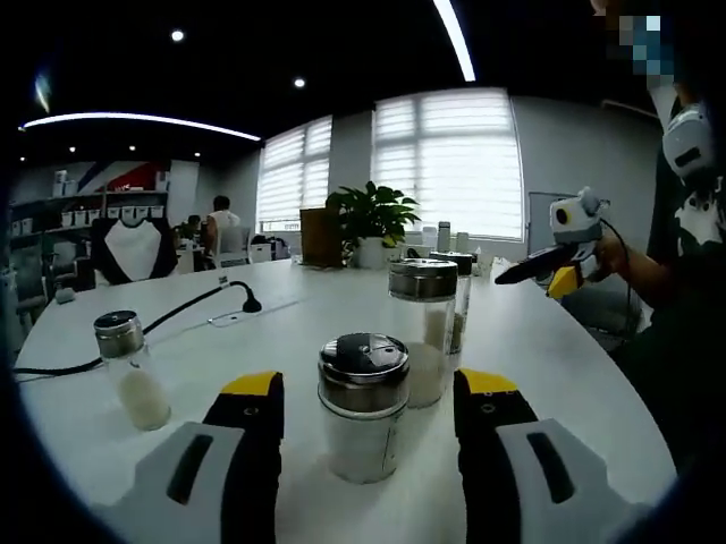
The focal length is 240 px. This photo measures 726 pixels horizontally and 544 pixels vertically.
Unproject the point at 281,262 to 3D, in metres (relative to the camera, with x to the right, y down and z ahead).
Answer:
(-0.422, -0.036, 1.076)

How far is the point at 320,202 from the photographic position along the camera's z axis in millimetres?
3168

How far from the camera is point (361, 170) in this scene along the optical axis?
2735 millimetres

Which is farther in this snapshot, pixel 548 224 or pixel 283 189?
pixel 283 189

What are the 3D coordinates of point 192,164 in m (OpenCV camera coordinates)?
(-3.693, -2.171, 3.541)

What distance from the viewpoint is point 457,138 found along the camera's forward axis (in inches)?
86.55

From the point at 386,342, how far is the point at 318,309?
1.107 ft

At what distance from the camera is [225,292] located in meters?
0.502

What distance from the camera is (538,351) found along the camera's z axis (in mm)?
249

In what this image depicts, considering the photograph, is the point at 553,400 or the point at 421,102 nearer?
the point at 553,400

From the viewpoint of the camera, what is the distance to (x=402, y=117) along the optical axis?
2.451 metres

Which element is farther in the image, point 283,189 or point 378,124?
point 283,189

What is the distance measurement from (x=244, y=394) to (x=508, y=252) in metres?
2.479

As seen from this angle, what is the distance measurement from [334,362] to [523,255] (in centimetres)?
246.1

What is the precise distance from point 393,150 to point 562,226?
2.677 m

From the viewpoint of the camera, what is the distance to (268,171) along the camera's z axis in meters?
3.658

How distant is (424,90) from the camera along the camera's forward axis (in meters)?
2.197

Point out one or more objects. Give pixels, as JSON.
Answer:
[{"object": "white table", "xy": [567, 363]}]
